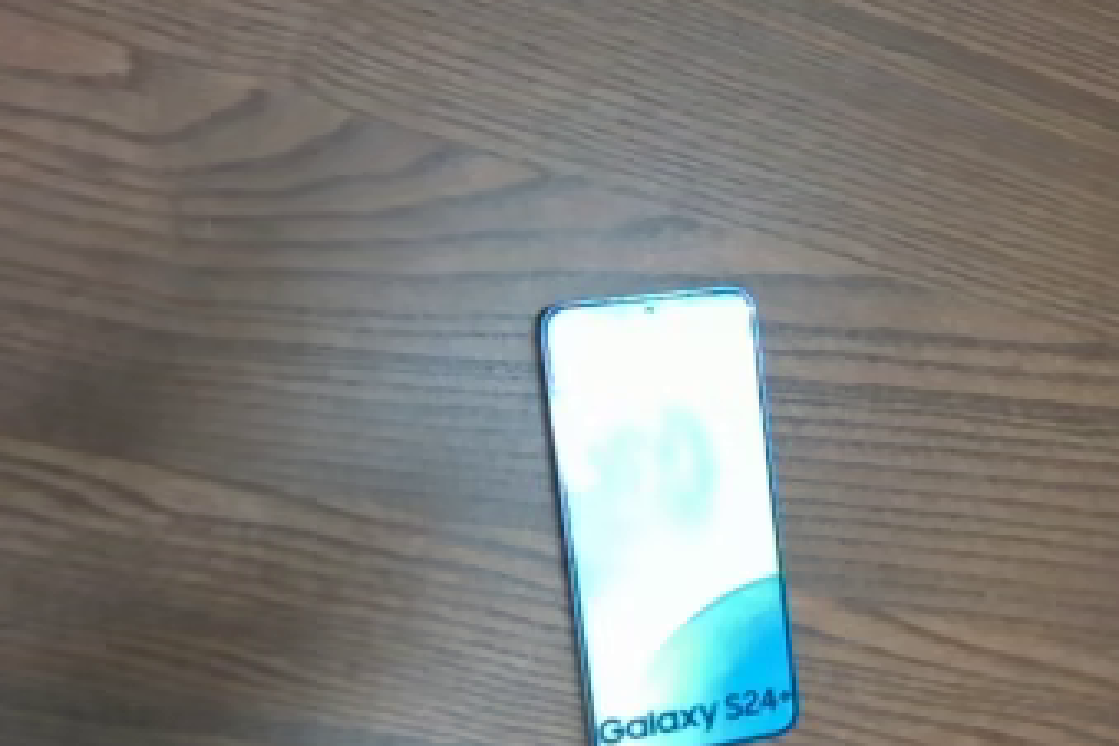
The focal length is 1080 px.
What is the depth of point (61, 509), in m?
0.321
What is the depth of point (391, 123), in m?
0.344
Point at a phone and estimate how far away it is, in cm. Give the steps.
Location: (651, 354)
Edges: (565, 538), (778, 515)
Apparent span = sqrt((778 - 565)^2 + (538 - 515)^2) = 214 px
True span: about 7.5 cm
Distance = focal length * true span / apparent span = 1080 * 7.5 / 214 = 37.9 cm
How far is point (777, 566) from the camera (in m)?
0.374
